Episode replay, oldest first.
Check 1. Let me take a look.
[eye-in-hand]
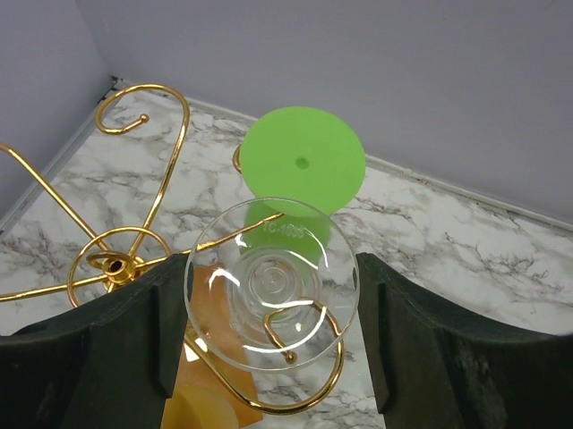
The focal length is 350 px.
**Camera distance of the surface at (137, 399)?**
9.4 cm.

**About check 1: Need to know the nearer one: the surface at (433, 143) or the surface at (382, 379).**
The surface at (382, 379).

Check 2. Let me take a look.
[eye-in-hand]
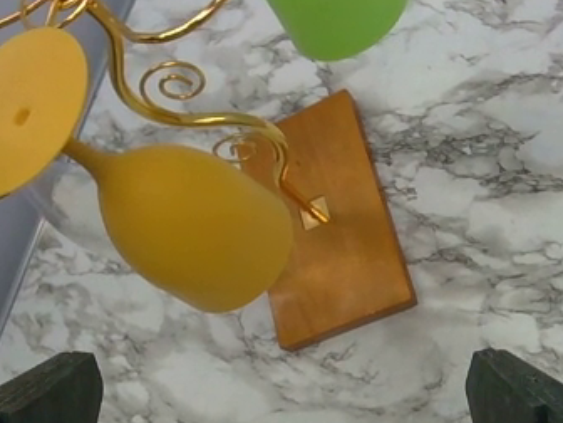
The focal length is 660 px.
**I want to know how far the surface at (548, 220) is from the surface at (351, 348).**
18.6 cm.

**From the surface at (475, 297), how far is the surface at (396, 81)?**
21.9 cm.

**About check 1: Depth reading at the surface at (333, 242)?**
14.4 cm.

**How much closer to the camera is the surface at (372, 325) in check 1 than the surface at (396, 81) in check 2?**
48.8 cm.

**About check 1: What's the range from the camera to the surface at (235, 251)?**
14.4 cm.

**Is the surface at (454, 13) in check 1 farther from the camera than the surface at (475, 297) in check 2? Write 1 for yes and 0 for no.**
0

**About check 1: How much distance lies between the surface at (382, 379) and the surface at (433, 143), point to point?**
54.6 cm.

